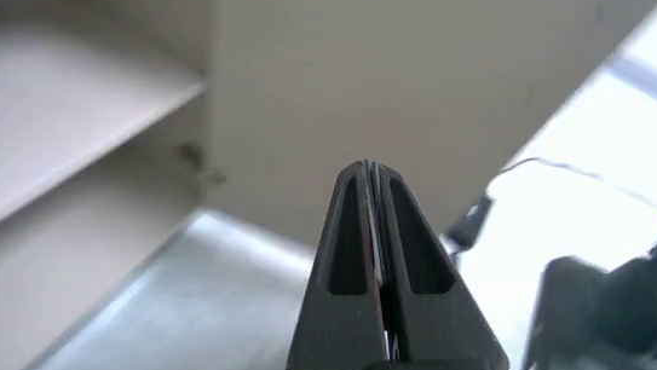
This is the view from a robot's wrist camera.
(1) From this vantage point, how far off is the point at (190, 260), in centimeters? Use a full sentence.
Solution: Along the camera's viewing axis, the point at (190, 260) is 77.3cm out.
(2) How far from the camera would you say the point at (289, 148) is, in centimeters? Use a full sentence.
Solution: The estimated depth of the point at (289, 148) from the camera is 54.7cm.
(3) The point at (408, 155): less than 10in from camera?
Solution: No
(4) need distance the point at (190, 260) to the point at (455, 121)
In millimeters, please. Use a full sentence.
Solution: The straight-line distance between the point at (190, 260) and the point at (455, 121) is 577mm.
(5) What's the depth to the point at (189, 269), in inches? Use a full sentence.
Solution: The depth of the point at (189, 269) is 30.1in.
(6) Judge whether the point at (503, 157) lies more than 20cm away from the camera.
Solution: Yes
